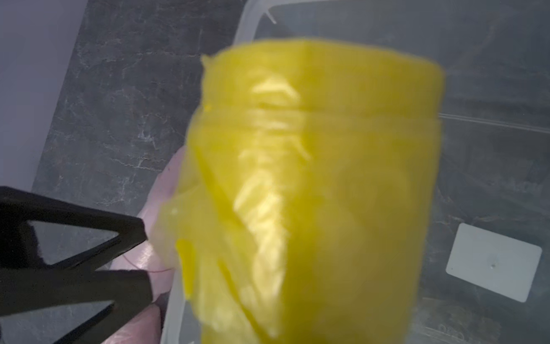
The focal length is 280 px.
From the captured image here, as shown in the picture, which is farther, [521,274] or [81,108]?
[81,108]

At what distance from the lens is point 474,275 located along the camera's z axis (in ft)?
0.517

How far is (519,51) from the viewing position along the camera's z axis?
6.44 inches

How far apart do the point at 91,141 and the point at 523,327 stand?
0.453 meters

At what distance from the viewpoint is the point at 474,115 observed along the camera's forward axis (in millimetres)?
170

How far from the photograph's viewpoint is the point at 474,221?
0.532 ft

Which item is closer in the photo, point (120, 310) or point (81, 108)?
point (120, 310)

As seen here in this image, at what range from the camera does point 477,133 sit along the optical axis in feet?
0.552

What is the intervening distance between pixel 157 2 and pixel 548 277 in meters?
0.413

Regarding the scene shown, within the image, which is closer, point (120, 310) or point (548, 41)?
point (120, 310)

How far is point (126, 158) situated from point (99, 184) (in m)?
0.059

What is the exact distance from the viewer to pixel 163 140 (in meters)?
0.304

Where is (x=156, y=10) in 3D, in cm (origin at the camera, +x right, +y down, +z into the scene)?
(-13.4, -16.9, 33.8)

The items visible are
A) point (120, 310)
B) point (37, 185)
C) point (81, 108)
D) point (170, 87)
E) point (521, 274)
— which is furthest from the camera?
point (37, 185)

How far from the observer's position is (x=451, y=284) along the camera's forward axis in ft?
0.535

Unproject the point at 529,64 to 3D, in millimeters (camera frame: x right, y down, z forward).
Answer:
(147, -57, 160)

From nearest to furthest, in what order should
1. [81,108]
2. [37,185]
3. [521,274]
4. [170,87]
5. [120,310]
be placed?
[120,310], [521,274], [170,87], [81,108], [37,185]

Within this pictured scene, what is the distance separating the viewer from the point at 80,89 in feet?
1.332

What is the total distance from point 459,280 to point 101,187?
1.239 ft

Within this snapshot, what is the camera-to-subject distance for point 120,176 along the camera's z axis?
33.5 centimetres

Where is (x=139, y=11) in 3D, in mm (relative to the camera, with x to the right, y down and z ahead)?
(-161, -177, 355)

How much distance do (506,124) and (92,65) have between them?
0.457m

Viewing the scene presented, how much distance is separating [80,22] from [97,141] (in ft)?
0.595
